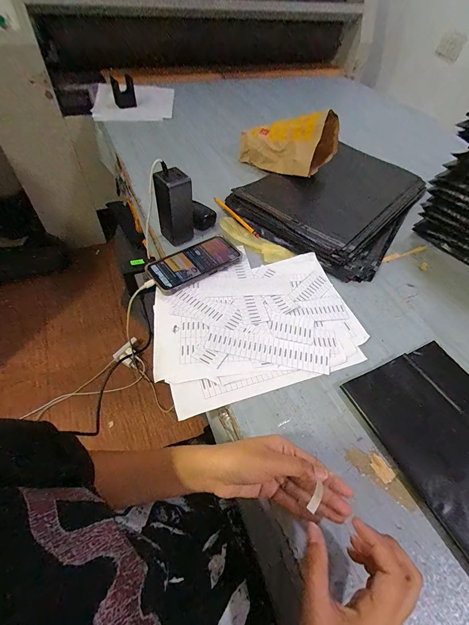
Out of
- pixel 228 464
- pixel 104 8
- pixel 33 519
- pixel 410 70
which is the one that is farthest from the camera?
pixel 410 70

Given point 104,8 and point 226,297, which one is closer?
point 226,297

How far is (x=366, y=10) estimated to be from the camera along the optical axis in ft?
4.09

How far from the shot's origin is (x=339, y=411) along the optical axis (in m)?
0.40

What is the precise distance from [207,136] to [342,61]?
2.620 feet

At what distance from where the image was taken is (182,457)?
29.7cm

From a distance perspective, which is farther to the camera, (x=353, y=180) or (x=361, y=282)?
(x=353, y=180)

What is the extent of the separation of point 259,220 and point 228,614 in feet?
1.94

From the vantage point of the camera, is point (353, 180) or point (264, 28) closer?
point (353, 180)

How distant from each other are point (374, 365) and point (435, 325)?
156 millimetres

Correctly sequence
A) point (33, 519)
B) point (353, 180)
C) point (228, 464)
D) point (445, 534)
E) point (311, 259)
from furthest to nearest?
1. point (353, 180)
2. point (311, 259)
3. point (445, 534)
4. point (228, 464)
5. point (33, 519)

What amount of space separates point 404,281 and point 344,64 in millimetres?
1445

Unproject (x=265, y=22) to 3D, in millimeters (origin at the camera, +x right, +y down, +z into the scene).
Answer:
(129, -1209, 1201)

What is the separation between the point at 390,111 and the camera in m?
1.63

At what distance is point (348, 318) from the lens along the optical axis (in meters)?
0.49

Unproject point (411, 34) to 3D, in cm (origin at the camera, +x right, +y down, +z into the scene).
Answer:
(85.1, -134.2, 138.8)

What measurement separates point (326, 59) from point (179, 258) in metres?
1.52

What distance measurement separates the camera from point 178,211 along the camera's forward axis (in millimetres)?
533

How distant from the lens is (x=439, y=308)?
0.52 metres

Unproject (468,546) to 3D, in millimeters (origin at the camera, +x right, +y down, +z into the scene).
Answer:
(251, 251, 309)

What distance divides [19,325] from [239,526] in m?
1.43

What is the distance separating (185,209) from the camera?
1.772ft

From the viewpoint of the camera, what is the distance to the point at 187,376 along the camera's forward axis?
410 millimetres
